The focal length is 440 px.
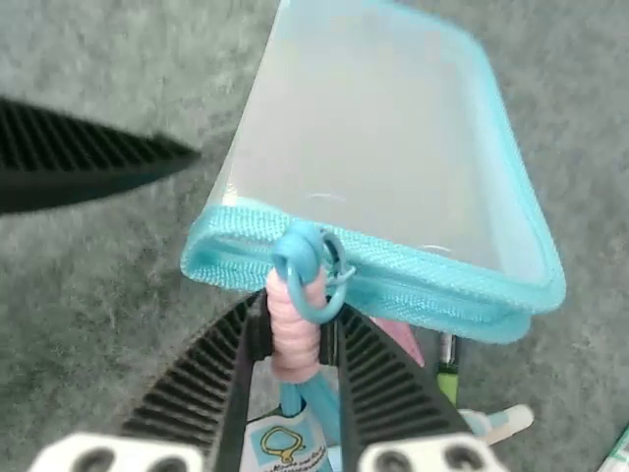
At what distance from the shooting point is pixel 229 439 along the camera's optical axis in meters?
0.086

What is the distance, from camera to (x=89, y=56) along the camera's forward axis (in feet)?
0.838

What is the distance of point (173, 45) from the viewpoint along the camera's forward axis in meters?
0.265

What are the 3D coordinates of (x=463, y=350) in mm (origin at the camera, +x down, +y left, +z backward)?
(61, -75, -239)

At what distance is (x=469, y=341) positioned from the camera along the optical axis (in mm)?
240

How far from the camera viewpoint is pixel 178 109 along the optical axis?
25.4cm

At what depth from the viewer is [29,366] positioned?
8.17 inches

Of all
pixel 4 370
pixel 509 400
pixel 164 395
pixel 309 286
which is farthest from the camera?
pixel 509 400

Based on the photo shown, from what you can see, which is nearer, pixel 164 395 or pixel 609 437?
pixel 164 395

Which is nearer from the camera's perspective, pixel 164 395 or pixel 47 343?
pixel 164 395

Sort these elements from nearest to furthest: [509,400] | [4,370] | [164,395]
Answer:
1. [164,395]
2. [4,370]
3. [509,400]

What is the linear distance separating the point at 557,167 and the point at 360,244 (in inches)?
7.59

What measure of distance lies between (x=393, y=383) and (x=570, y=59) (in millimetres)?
307

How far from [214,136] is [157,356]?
12.2 centimetres

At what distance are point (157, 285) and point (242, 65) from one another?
0.457 ft

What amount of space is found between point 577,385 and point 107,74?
1.032ft

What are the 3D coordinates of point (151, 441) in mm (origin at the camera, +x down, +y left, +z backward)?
(35, 29, -76)

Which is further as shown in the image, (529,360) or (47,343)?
(529,360)

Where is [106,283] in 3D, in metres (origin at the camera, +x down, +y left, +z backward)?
(0.024, 0.109, -0.222)

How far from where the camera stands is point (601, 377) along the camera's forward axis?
246 millimetres

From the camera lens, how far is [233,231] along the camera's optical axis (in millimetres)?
139

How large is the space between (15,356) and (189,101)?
15.7cm

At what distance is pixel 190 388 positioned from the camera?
91 mm
